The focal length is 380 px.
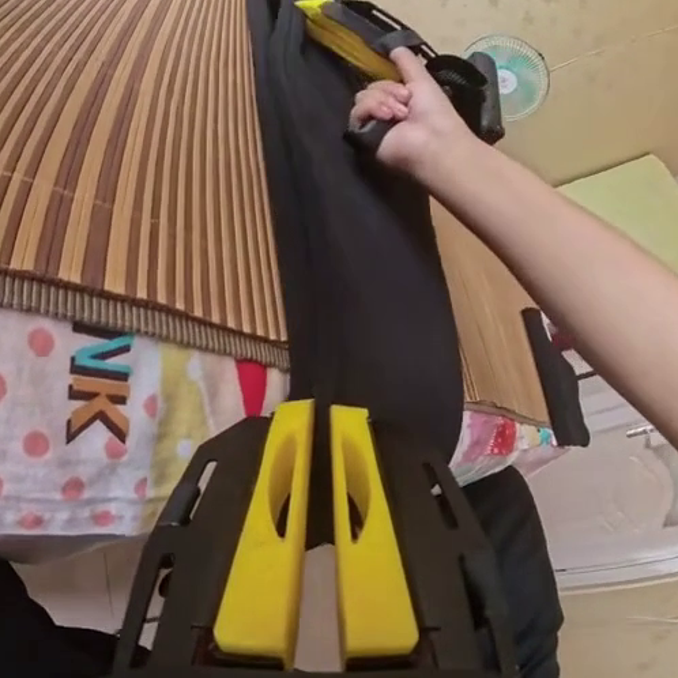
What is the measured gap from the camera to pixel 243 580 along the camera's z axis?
0.062 m

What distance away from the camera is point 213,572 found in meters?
0.063

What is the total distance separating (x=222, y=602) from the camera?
0.057m

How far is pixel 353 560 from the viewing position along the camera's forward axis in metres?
0.068

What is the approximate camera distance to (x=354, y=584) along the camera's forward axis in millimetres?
63

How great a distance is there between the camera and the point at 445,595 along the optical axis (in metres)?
0.061

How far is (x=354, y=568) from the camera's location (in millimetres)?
66

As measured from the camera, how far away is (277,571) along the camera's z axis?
0.212 ft

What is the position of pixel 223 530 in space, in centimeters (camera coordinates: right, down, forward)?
(-2.4, 4.0, 7.2)

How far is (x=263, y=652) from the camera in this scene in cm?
5.0
